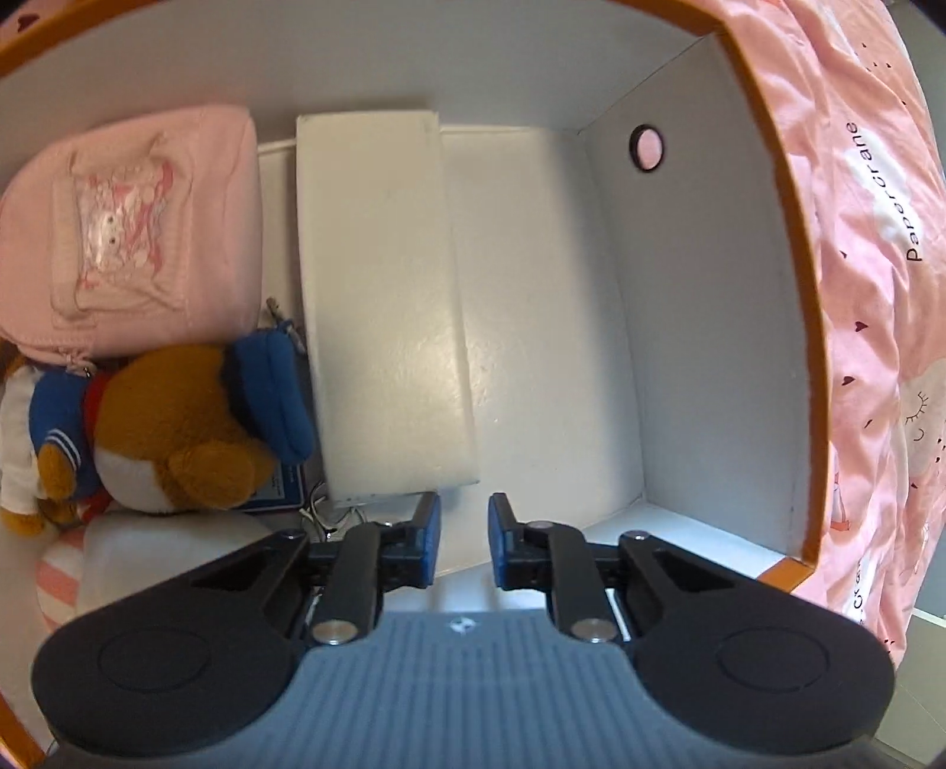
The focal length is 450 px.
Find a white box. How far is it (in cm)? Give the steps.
Pixel: (385, 308)
Opposite edges: (305, 313), (460, 296)
Size in pixels = sqrt((460 - 305)^2 + (313 - 296)^2) = 156 px
Real size ≈ 5.7 cm
Depth = focal length * real size / size in pixels = 450 * 5.7 / 156 = 16.4 cm
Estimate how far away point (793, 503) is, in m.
0.13
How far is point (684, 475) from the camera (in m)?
0.20
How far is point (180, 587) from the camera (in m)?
0.06
